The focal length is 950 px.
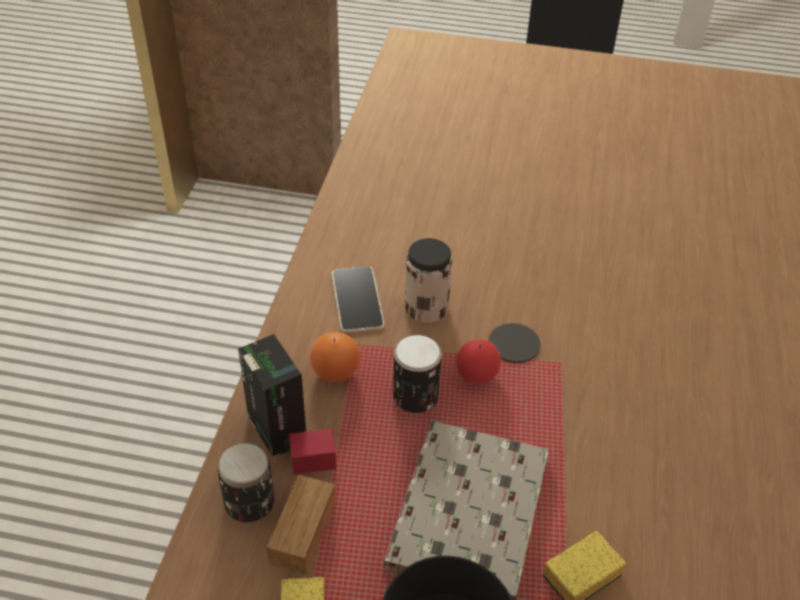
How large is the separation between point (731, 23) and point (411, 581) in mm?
3696

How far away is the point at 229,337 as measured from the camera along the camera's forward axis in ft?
9.327

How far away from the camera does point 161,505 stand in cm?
242.9

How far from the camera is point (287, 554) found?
128.9 cm

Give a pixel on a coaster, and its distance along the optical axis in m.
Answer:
(515, 342), 1.624 m

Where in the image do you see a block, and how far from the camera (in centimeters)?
[312, 451], 140.7 centimeters

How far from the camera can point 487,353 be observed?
1523 millimetres

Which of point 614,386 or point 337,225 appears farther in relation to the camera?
point 337,225

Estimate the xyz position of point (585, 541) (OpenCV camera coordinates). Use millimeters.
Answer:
(258, 335, 1321)

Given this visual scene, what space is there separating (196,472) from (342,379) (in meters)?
1.115

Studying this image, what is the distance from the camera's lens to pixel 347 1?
4.309m

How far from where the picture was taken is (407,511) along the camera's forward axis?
135.7cm

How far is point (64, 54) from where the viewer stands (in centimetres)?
394.2

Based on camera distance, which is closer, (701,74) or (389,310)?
(389,310)

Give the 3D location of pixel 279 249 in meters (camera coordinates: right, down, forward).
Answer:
(-0.396, -0.166, 3.123)

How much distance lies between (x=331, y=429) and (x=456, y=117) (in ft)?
3.032

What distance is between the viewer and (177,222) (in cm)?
320.8

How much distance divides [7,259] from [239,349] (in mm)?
1977

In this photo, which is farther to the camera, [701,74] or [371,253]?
[701,74]
